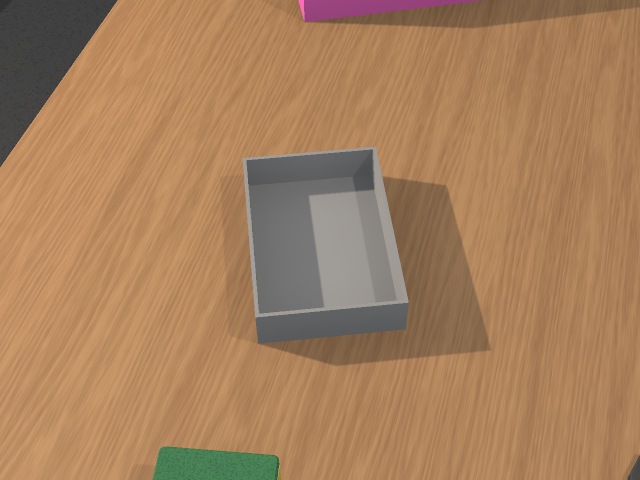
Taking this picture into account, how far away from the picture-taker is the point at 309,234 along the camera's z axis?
0.629 metres

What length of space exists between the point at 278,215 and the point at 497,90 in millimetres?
215

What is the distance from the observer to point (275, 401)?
0.550 m

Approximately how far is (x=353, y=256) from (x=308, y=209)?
0.171 feet

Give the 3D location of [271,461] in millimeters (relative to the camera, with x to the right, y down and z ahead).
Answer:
(-26, 119, 493)

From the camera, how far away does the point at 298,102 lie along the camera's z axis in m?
0.718

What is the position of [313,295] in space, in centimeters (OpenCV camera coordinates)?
(-0.4, 3.6, 59.6)

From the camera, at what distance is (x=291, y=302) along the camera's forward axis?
1.944ft

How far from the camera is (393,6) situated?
787 mm

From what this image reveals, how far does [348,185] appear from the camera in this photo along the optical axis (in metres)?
0.658

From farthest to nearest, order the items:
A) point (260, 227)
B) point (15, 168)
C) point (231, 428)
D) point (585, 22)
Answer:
point (585, 22)
point (15, 168)
point (260, 227)
point (231, 428)

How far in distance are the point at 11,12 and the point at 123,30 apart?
5.689 feet

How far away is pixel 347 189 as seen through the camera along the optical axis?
2.149 ft

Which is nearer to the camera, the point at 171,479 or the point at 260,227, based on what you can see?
the point at 171,479

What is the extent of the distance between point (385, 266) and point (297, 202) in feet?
0.272

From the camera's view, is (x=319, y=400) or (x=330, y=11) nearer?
(x=319, y=400)

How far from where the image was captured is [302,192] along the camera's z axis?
65.4cm

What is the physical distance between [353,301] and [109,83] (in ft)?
0.950

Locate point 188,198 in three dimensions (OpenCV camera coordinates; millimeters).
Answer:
(-94, -30, 655)

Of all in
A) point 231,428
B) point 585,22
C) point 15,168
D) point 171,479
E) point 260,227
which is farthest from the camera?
point 585,22

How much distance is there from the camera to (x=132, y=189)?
26.03 inches

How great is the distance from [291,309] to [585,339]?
0.187 m

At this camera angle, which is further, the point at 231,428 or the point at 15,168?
the point at 15,168
